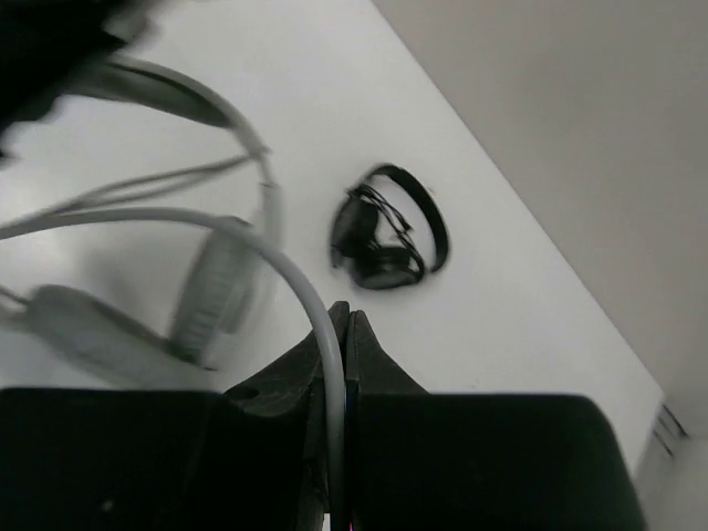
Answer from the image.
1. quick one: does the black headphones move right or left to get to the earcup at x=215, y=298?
left
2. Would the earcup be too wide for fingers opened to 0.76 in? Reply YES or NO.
YES
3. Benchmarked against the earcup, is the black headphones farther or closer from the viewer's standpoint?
farther
